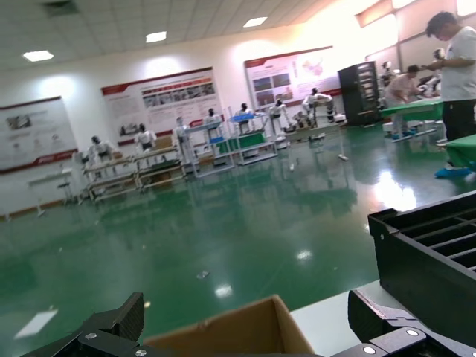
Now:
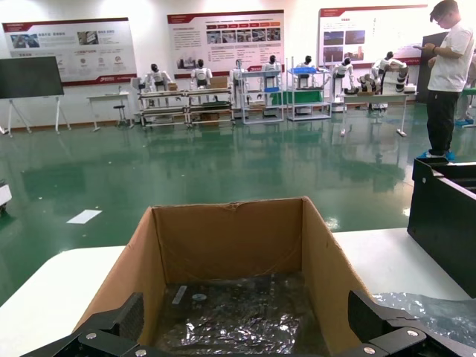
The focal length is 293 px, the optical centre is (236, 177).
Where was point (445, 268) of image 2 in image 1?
[426, 323]
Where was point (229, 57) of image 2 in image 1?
[169, 117]
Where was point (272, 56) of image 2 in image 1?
[210, 109]
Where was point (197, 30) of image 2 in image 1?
[133, 97]
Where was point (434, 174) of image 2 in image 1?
[390, 231]
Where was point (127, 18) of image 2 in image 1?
[60, 97]
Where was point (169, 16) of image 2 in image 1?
[103, 89]
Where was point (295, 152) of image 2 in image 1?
[252, 196]
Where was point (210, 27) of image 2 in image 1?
[146, 92]
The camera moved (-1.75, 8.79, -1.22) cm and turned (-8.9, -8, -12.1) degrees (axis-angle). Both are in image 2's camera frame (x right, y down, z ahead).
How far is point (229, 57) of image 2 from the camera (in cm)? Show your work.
Same point in image 1: (169, 117)
Lens distortion: small
With the camera's turn undone = (169, 117) rotated by (8.9, 8, 12.1) degrees = (228, 61)
Shift in y = 61 - 57 = 4 px, too small to triangulate
Depth by eye ~ 655.8 cm
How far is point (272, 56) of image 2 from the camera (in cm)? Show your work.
Same point in image 1: (210, 109)
Lens distortion: small
With the camera's turn undone = (210, 109) rotated by (8.9, 8, 12.1) degrees = (271, 59)
Shift in y = 59 - 56 = 3 px, too small to triangulate
Depth by eye ~ 645.8 cm
